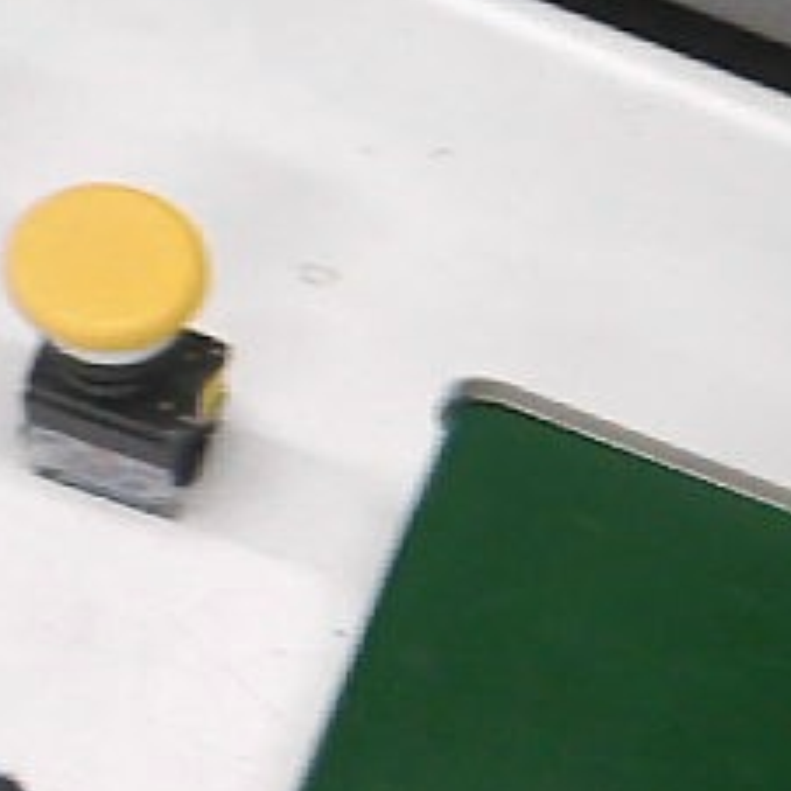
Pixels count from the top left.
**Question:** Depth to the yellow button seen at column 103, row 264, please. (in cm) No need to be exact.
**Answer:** 34 centimeters

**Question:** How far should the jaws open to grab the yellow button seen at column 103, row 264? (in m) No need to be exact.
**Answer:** 0.04 meters

